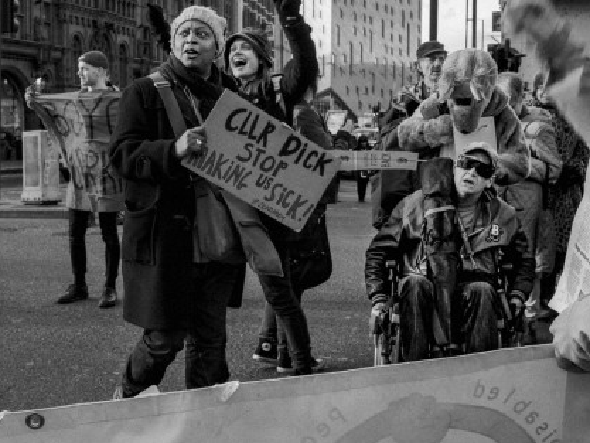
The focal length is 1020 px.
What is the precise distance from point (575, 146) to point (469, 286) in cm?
293

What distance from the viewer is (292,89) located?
508cm

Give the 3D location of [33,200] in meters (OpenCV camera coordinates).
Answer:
(-4.19, -0.34, 16.09)

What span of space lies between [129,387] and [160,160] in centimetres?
93

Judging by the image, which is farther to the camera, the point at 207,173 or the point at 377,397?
the point at 207,173

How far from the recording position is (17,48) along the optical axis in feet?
152

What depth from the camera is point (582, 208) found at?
1.82 metres

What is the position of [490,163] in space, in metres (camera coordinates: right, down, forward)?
(0.85, -0.26, 4.51)

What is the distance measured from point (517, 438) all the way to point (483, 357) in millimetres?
158

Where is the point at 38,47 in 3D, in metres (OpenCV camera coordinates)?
(-12.28, -8.35, 47.99)

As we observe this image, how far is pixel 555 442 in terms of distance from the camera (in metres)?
1.88

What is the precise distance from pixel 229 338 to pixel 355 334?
0.86 meters

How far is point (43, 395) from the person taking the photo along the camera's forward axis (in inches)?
202

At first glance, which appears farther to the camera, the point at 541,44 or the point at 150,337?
the point at 150,337

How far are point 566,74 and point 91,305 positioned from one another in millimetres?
6239

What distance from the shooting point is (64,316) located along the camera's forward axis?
287 inches

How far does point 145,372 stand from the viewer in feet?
13.3

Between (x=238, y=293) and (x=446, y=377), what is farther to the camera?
(x=238, y=293)

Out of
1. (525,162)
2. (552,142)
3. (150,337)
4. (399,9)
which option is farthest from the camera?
(399,9)

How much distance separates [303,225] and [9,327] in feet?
10.4

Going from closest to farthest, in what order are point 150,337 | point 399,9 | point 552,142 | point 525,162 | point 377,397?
point 377,397
point 150,337
point 525,162
point 552,142
point 399,9

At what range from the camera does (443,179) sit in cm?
448

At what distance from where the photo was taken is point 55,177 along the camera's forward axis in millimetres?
16132
